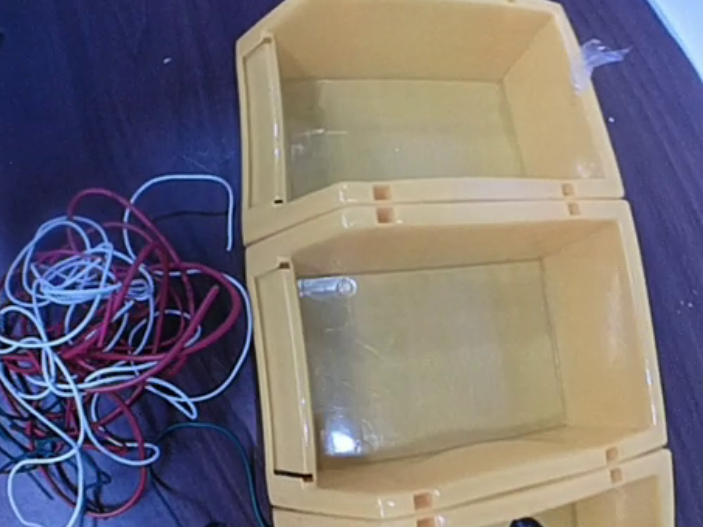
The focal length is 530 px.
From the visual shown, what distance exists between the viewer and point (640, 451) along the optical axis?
0.199 metres

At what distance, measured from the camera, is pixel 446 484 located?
0.184m

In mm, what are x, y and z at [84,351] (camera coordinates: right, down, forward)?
(-125, 41, 223)

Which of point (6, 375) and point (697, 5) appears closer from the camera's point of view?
point (6, 375)

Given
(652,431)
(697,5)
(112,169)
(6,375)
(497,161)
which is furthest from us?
(697,5)

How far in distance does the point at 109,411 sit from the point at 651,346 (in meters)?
0.264

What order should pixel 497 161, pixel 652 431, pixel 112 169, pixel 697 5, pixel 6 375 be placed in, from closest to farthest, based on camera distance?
1. pixel 652 431
2. pixel 6 375
3. pixel 112 169
4. pixel 497 161
5. pixel 697 5

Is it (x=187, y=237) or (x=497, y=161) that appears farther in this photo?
(x=497, y=161)

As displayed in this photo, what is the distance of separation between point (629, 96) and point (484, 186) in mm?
225

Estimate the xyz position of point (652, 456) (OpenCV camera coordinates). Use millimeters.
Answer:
(135, 87, 199)

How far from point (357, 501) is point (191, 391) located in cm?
10.9

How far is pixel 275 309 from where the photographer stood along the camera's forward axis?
0.228m

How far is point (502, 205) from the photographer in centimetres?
21.6

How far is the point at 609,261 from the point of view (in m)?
0.232

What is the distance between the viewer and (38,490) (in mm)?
223

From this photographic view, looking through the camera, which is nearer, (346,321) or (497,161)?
(346,321)

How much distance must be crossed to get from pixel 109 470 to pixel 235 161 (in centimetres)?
17.9

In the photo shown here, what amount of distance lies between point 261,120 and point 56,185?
126mm

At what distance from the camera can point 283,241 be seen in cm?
22.4

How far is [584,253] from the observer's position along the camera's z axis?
0.254 metres

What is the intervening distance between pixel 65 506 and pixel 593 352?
284mm

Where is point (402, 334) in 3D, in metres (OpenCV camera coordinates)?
(0.027, 0.037, 0.274)

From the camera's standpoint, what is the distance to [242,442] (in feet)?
0.818
